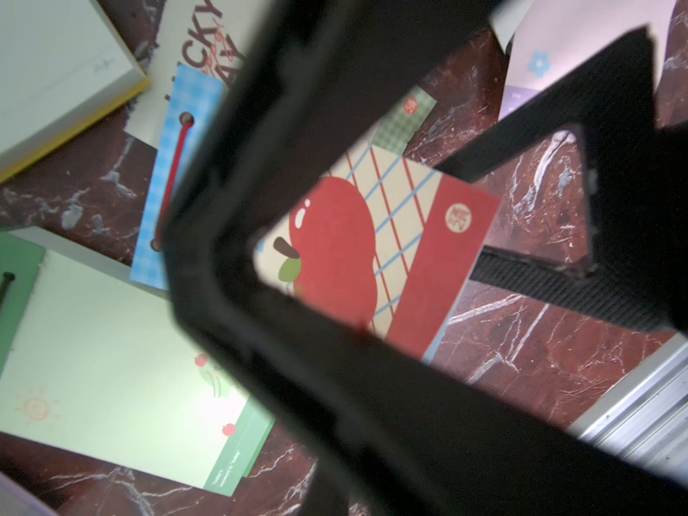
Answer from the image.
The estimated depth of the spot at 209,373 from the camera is 16 centimeters.
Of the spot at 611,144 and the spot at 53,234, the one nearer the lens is the spot at 611,144.
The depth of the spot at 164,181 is 13 centimeters.
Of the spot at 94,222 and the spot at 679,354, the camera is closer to the spot at 94,222.
